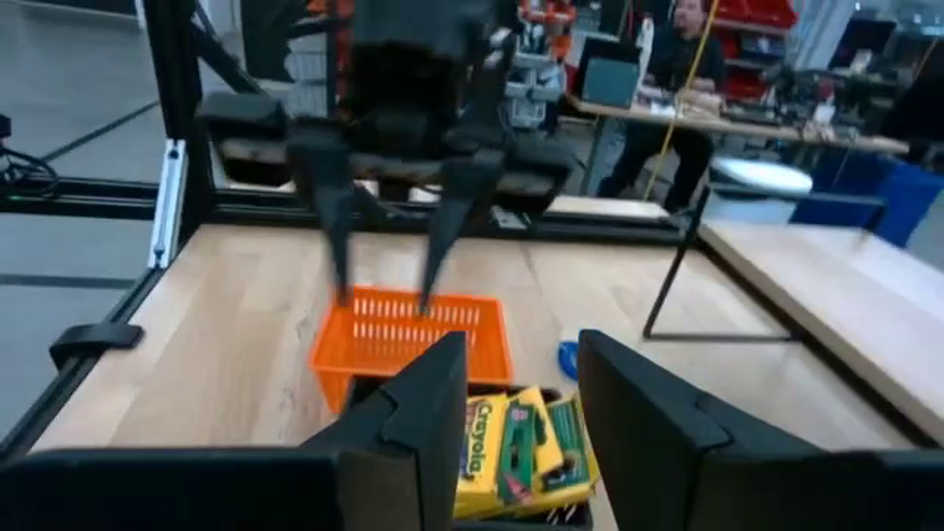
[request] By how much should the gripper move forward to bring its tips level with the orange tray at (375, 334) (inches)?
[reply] around 12.0 in
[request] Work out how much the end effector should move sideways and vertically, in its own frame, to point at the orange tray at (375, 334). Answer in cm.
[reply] left 10.5 cm, down 16.3 cm
